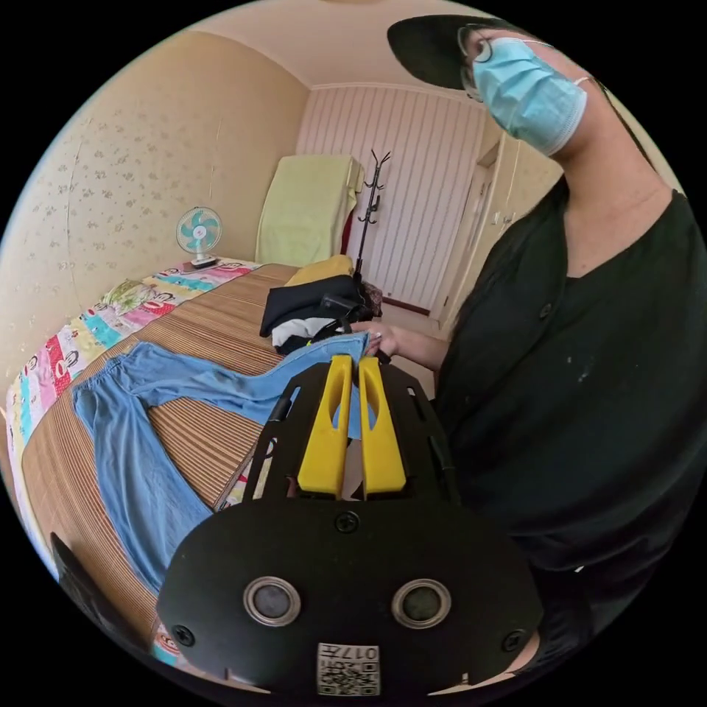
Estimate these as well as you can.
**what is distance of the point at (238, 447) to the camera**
around 382 millimetres

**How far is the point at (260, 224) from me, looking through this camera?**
around 2045 millimetres

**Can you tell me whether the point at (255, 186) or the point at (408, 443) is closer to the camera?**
the point at (408, 443)

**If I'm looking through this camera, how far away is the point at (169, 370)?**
around 488 millimetres

